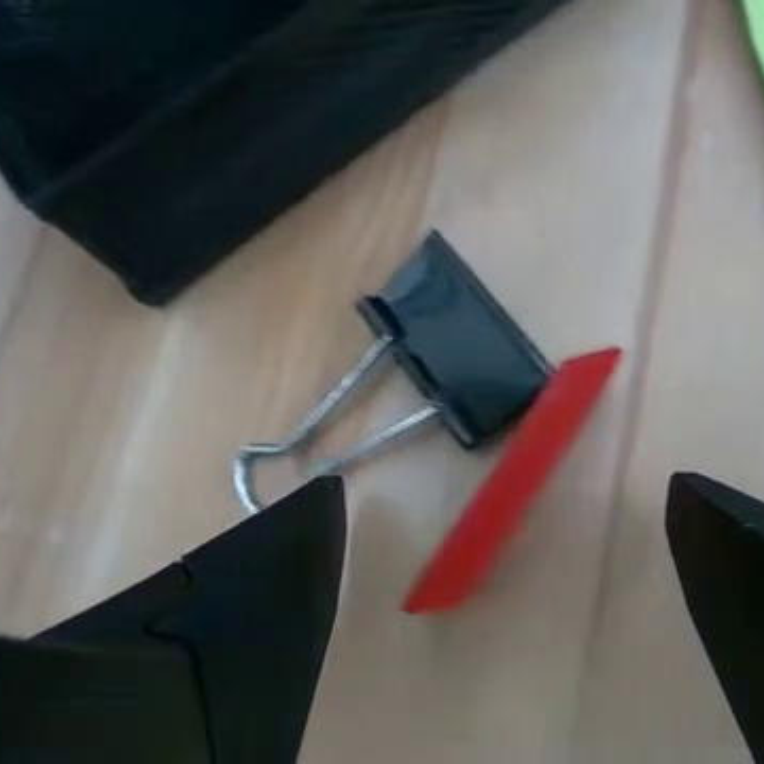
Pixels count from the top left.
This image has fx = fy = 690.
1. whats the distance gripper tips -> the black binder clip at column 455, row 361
2.8 centimeters
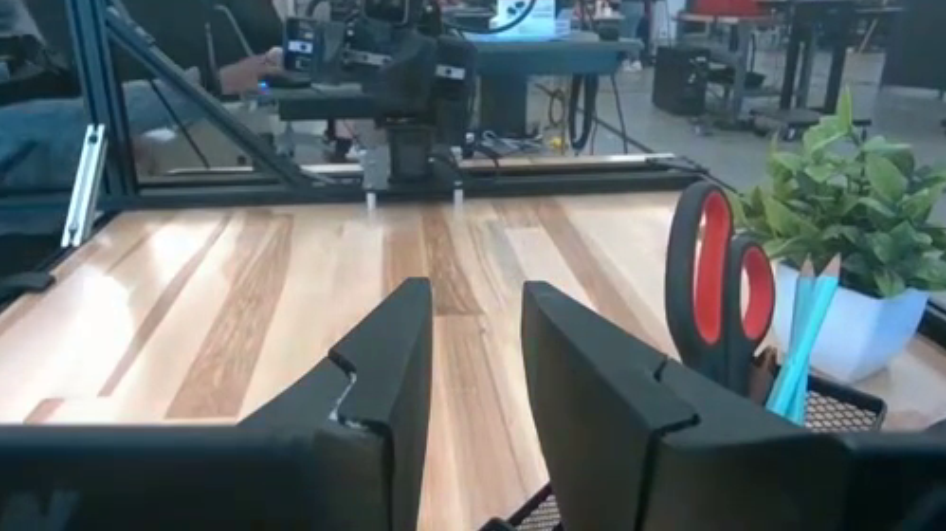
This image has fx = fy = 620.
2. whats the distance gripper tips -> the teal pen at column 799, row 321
19.8 centimeters
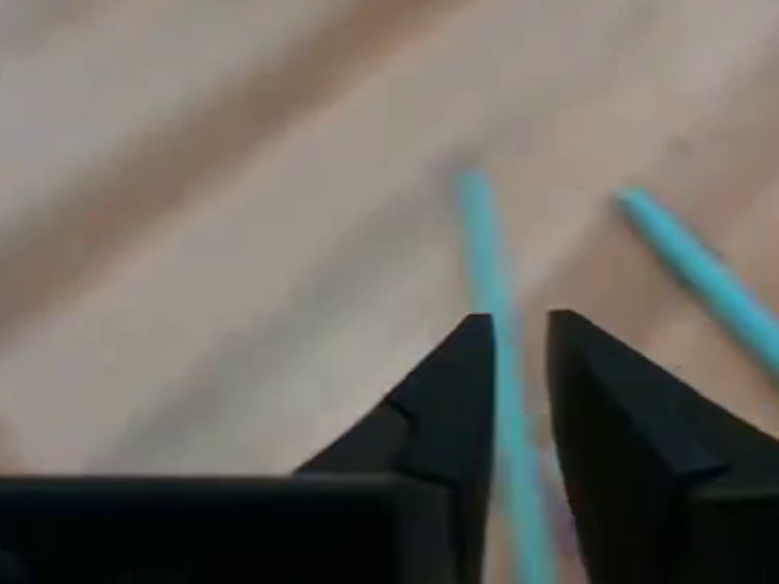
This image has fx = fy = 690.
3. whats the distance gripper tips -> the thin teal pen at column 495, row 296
10.4 centimeters
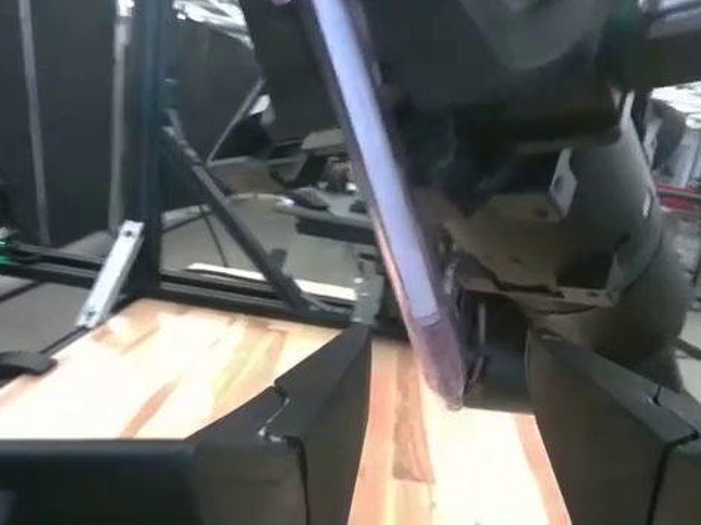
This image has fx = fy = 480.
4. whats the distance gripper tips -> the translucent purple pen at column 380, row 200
3.9 centimeters
